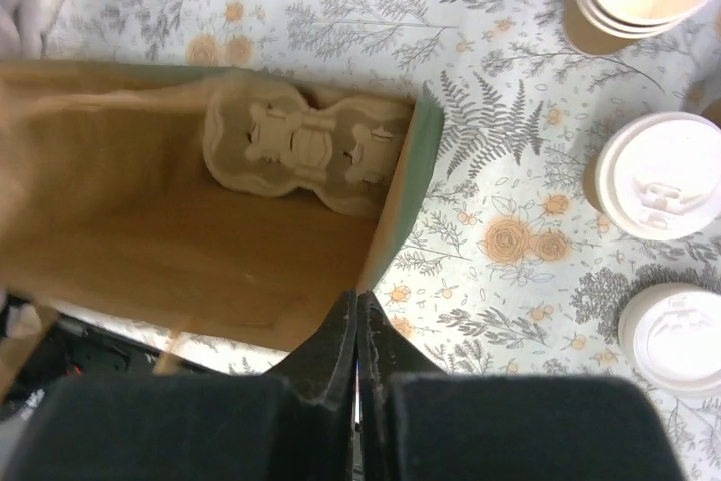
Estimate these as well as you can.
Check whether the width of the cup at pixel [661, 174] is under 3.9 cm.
no

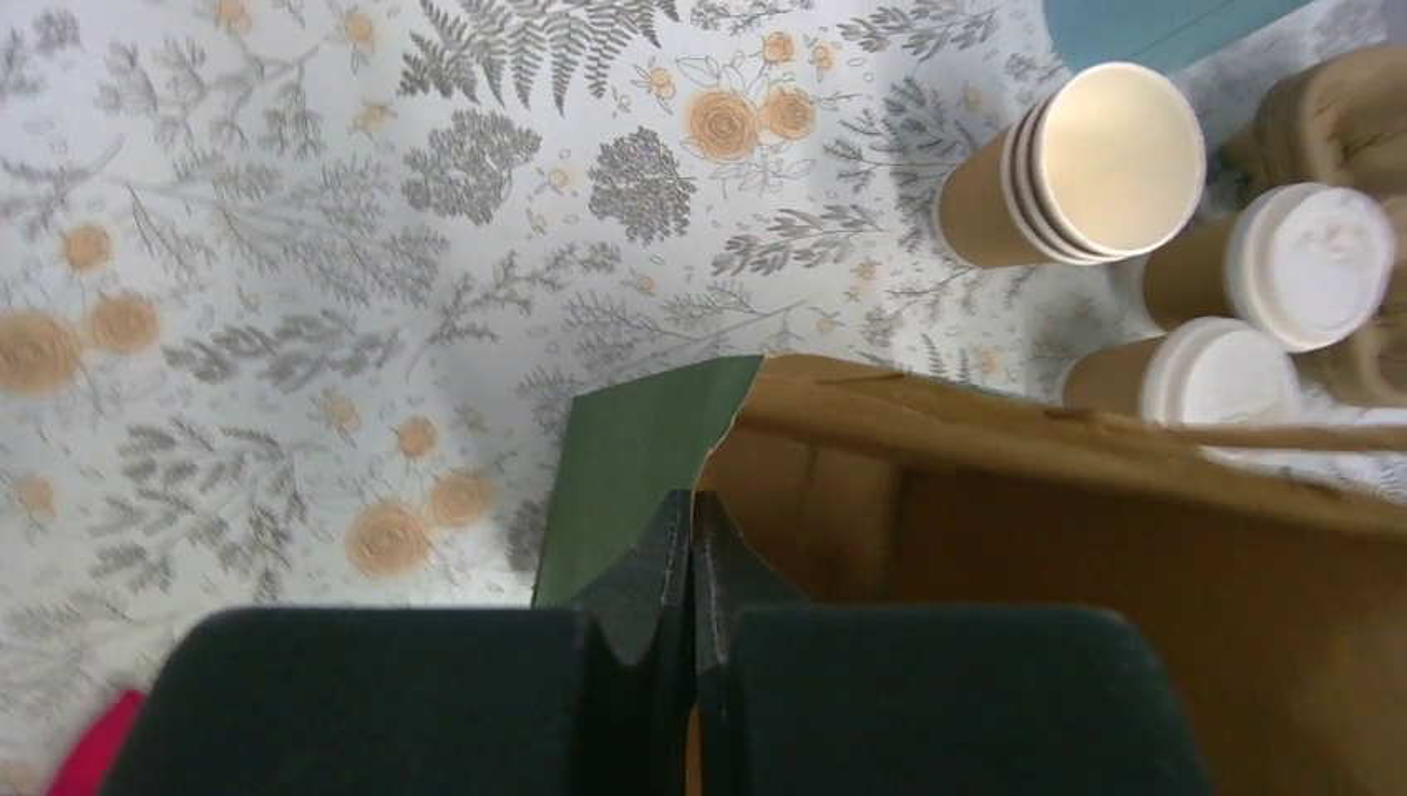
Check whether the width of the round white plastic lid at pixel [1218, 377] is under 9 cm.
yes

